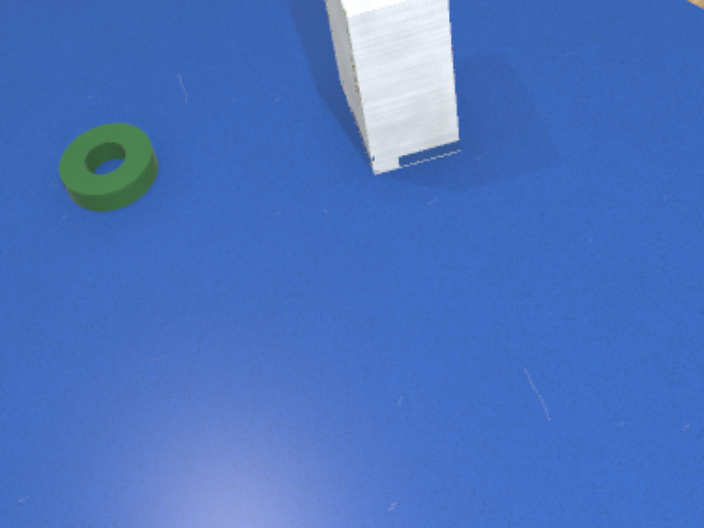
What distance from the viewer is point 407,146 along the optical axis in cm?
74.9

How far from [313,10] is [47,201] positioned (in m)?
0.270

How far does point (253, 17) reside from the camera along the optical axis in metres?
0.883

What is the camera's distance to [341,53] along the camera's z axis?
74.7cm

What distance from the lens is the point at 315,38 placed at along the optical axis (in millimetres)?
858

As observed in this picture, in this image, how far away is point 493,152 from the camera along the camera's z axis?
0.762m

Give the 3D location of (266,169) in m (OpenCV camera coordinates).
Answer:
(-0.062, -0.069, 0.780)

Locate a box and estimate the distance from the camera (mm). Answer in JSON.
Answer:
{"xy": [390, 34], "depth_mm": 665}

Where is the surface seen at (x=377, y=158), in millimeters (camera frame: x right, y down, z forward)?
(17, -74, 750)

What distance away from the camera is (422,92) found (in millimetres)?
712

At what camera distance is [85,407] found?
2.231ft

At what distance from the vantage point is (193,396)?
675mm
